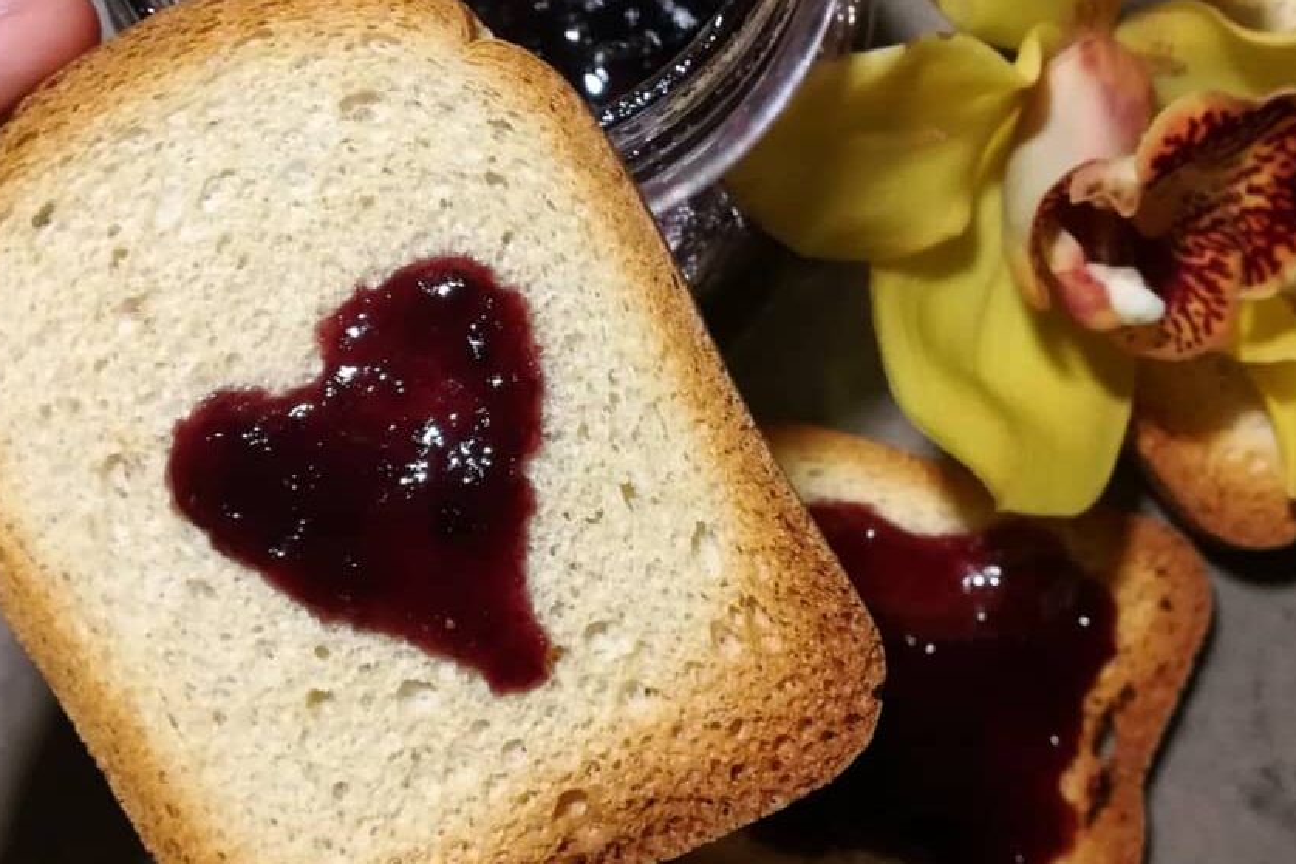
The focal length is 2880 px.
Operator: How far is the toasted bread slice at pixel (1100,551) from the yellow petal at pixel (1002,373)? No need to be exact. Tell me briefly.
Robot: Estimated: 4 cm.
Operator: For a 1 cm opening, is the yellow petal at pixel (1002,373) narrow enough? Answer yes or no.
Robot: no
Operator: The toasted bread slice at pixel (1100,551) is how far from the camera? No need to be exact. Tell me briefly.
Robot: Estimated at 42 cm.
